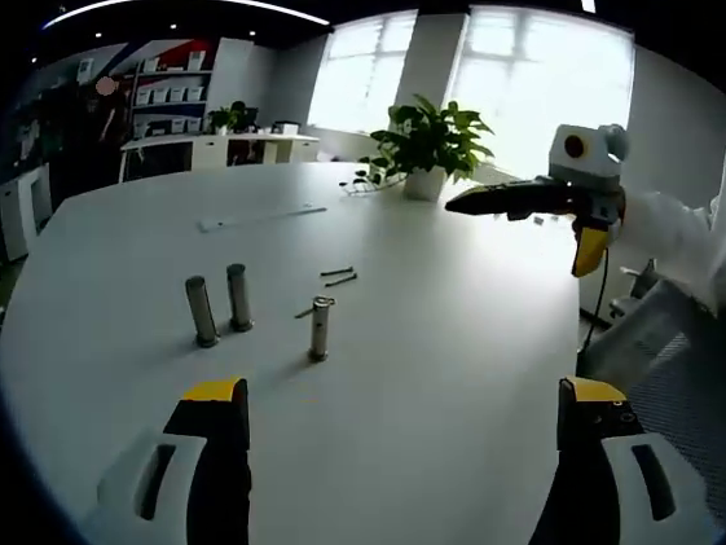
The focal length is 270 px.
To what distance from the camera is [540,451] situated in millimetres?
163

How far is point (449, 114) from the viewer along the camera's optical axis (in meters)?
0.755

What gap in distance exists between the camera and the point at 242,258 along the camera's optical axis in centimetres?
37.3

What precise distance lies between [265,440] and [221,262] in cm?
26.6

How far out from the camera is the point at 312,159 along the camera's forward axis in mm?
3253

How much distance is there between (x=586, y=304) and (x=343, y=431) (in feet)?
8.317

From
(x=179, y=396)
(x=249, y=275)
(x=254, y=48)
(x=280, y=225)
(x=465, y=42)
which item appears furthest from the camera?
(x=254, y=48)

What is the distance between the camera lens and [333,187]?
2.720 feet

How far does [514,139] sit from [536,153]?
0.244 m

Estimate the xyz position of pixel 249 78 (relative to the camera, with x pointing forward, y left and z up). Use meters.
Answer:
(3.999, 2.352, 3.671)

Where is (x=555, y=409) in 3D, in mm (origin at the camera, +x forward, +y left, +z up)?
(202, -190, -144)

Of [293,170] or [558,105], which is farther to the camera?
[558,105]

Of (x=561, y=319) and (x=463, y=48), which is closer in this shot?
(x=561, y=319)

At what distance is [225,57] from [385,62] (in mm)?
3263

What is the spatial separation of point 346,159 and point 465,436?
3.654 m

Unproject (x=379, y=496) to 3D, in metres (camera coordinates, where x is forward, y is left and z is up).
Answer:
(0.137, -0.005, -0.148)

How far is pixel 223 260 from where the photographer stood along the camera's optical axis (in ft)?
1.168

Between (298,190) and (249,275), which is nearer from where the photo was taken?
(249,275)

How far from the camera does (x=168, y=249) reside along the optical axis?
35.3 cm

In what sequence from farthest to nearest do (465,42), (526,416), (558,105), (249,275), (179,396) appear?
(465,42)
(558,105)
(249,275)
(526,416)
(179,396)

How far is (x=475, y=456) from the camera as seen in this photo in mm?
166

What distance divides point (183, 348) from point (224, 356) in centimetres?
4.5

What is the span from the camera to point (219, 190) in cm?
63.9
